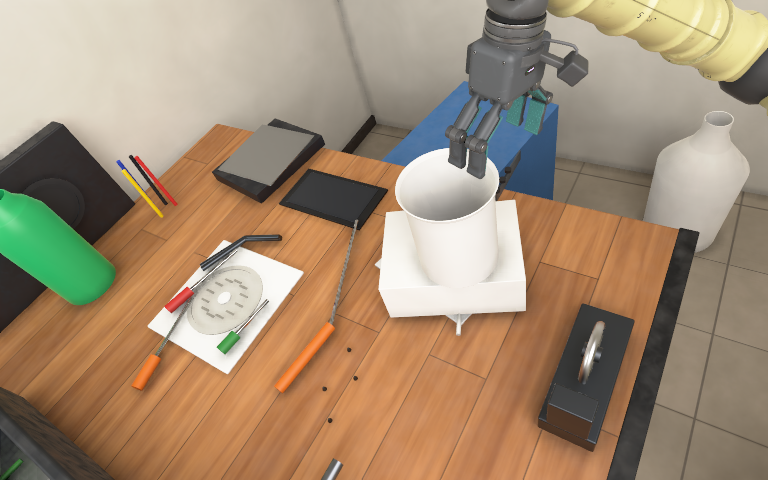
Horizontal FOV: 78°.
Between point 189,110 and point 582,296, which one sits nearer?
point 582,296

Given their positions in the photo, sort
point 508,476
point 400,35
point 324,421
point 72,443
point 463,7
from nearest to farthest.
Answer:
point 508,476, point 324,421, point 72,443, point 463,7, point 400,35

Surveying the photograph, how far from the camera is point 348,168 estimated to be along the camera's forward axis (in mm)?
1470

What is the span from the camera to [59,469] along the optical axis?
2.748ft

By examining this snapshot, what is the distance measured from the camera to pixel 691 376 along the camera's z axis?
5.157 ft

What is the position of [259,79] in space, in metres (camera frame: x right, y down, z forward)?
(-0.533, -0.688, 2.029)

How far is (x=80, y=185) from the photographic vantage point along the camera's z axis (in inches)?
56.49

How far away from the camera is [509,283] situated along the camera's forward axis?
94.4 centimetres

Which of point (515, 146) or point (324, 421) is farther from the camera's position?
point (515, 146)

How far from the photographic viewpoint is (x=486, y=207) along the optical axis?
79.9cm

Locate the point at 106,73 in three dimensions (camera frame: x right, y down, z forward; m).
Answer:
(-0.882, -0.529, 1.505)

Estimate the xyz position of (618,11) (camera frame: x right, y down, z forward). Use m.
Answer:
(0.253, -0.247, 0.511)

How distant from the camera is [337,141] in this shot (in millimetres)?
2603

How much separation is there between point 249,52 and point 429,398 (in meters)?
1.608

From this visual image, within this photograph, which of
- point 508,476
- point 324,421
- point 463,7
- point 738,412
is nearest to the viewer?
point 508,476

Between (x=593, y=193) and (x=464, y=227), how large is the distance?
5.160 feet

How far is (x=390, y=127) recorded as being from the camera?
2.789 metres

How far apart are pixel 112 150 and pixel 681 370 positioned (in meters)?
2.046

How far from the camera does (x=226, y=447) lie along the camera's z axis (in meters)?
0.992

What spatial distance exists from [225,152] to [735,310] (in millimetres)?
1888

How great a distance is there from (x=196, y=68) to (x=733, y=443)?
218.1 centimetres

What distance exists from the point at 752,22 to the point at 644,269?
0.548 metres
